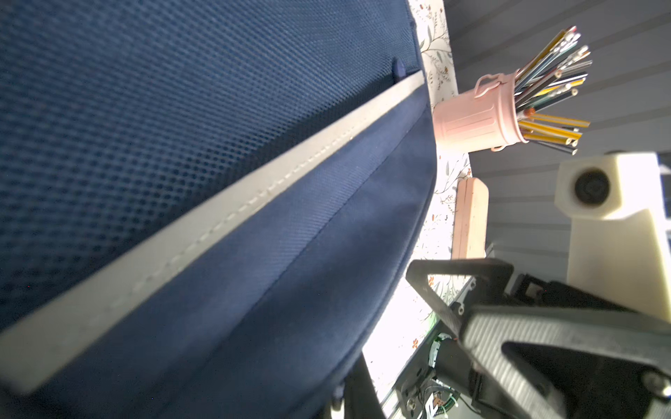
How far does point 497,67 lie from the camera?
452mm

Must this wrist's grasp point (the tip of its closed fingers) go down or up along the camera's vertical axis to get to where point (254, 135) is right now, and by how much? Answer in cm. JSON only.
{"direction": "up", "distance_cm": 7.0}

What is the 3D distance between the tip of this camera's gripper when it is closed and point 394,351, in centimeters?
27.6

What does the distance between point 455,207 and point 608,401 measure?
14.49 inches

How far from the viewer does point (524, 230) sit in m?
0.511

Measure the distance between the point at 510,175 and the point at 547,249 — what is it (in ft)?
0.535

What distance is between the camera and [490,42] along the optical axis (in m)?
0.448

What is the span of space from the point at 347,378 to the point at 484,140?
0.387m

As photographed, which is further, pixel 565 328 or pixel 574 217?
pixel 574 217

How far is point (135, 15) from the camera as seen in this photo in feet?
0.167

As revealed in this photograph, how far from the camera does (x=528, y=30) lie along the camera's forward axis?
0.405 meters

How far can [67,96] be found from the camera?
0.148ft

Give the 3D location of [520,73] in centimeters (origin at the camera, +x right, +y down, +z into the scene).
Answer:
(24.1, -16.7, 30.7)

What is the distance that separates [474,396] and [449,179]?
0.411 meters

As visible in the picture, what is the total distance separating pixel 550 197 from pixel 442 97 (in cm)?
28.4

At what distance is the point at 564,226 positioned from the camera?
457 mm

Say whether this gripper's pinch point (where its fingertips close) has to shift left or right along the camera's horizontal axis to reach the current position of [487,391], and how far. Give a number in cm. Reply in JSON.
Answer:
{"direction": "right", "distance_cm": 4.2}

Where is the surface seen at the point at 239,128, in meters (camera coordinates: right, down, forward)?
(-0.026, -0.020, 0.063)

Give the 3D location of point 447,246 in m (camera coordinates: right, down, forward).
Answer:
(0.199, 0.062, 0.419)

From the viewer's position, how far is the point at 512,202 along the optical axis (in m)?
0.508

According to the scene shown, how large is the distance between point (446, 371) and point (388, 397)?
0.304 metres

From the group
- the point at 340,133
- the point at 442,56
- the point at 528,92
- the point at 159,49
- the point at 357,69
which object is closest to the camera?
the point at 159,49

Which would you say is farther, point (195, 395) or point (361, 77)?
point (361, 77)

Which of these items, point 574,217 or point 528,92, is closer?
point 574,217

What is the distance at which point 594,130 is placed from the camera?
15.23 inches

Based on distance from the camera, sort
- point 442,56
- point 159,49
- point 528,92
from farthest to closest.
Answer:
1. point 442,56
2. point 528,92
3. point 159,49

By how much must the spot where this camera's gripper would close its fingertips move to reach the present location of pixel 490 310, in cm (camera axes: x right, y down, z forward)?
(6.4, -1.2, 0.3)
